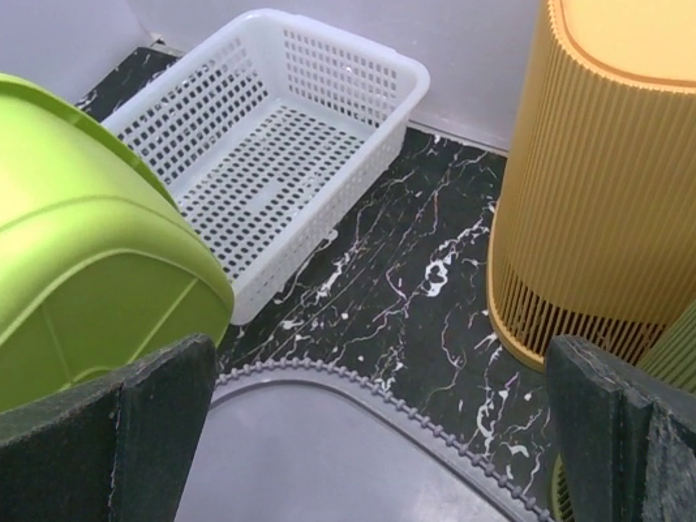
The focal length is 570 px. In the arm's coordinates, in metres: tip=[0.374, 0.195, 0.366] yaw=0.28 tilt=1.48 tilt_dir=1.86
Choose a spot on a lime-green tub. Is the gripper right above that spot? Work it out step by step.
Lime-green tub: pixel (38, 270)
Spot straight below the gripper: (399, 415)
Offset right in the image: about -0.125 m
Offset up in the image: about 0.046 m
Image right, in the arm's axes = (cos(yaw), sin(yaw)) = (cos(0.28), sin(0.28)) = (0.961, 0.276)
Image up, in the arm's axes = (-sin(yaw), cos(yaw)) = (-0.276, 0.961)
Move = offset right * image right + offset up * image up = -0.125 * (0.961, 0.276) + 0.046 * (-0.276, 0.961) = (-0.133, 0.010) m
Target = tip + move = (0.374, 0.195) + (-0.133, 0.010) = (0.241, 0.205) m
Length of the move = sqrt((-0.133)^2 + 0.010^2) = 0.133 m
Lined up (within 0.02 m)? 0.133 >= 0.02, so no
